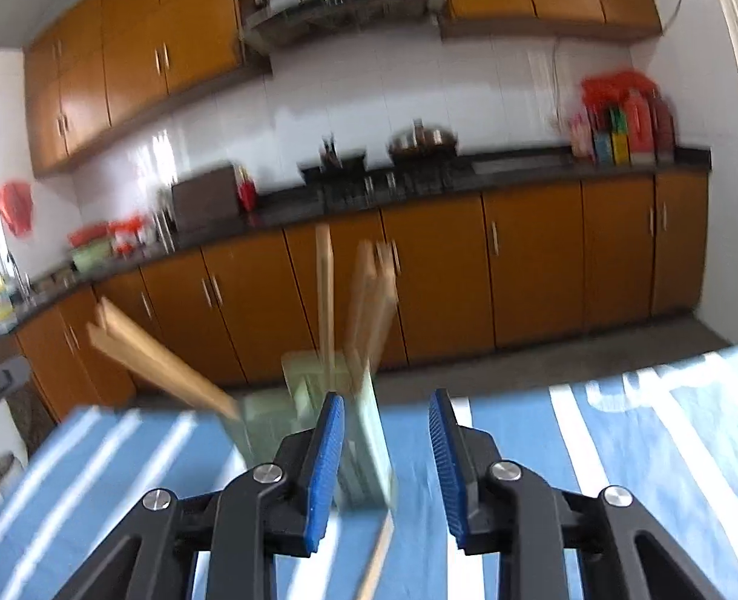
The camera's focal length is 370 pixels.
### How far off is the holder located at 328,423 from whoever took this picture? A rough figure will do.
10 cm

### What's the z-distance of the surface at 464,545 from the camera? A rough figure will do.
6 cm

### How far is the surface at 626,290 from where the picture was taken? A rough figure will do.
135 cm

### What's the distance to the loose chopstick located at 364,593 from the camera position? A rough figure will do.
23 cm

